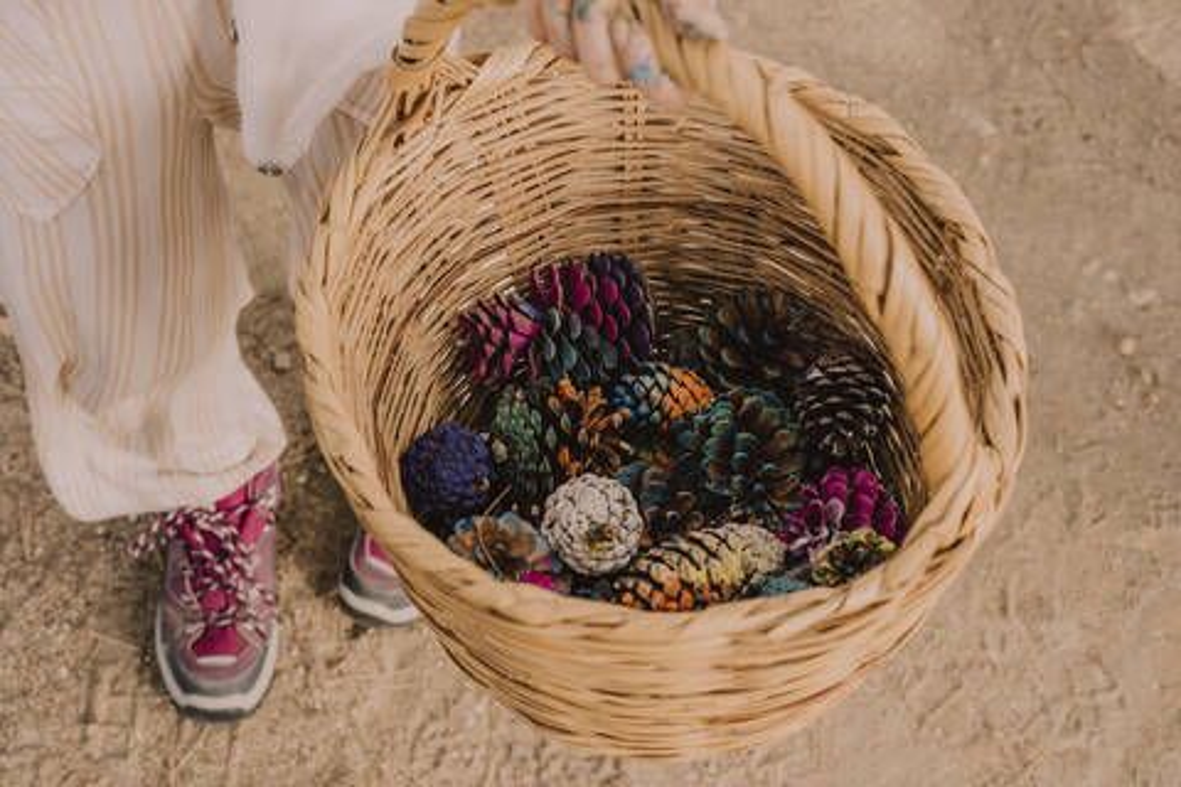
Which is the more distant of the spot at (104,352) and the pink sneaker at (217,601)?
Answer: the pink sneaker at (217,601)
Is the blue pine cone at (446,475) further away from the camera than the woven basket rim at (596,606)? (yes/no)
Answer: yes
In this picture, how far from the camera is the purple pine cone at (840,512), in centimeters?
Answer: 89.7 cm
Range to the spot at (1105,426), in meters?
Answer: 1.279 m
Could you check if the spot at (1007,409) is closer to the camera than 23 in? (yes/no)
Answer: no
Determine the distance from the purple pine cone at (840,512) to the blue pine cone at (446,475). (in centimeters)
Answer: 21.5 cm
